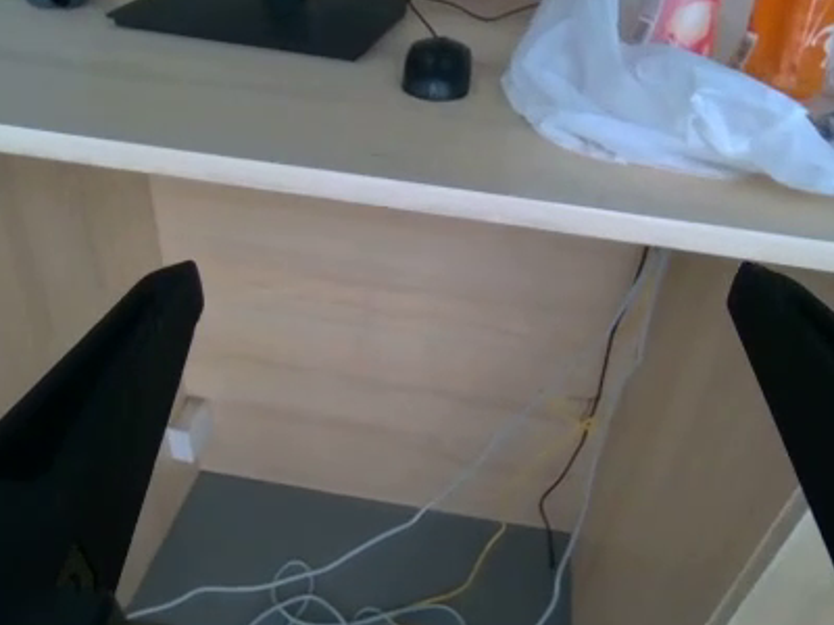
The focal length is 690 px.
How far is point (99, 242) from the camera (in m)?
0.889
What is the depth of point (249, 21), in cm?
60.5
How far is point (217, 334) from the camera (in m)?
1.159
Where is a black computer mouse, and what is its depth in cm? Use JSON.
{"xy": [436, 69], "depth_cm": 51.5}
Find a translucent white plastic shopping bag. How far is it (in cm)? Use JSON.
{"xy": [636, 103], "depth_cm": 42.8}
